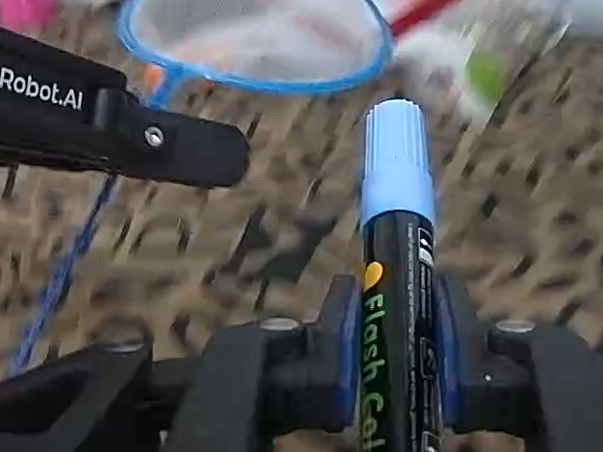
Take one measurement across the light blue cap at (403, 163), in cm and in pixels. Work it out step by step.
Physical span ~ 1.4 cm
Edge pixels: (363, 163), (428, 163)
Span in the image = 428 - 363 = 65 px
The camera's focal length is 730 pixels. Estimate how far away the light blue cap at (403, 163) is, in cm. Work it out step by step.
Depth = focal length * physical span / span in the image = 730 * 1.4 / 65 = 15.7 cm
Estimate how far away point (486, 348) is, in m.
0.099
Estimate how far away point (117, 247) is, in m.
0.342
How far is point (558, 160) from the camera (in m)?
0.361
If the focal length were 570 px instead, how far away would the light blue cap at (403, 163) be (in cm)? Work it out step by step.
Depth = focal length * physical span / span in the image = 570 * 1.4 / 65 = 12.3 cm
